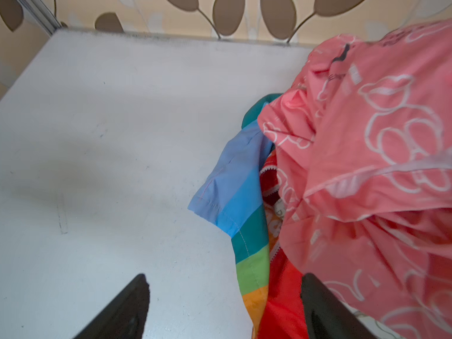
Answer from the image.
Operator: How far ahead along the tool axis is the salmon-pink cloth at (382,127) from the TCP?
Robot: 6.8 cm from the fingertips.
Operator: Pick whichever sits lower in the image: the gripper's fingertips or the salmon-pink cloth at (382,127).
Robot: The gripper's fingertips are lower in the image.
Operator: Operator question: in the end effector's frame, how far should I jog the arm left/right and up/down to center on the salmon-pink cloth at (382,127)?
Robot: It's 10.8 cm to the right and 5.3 cm up.
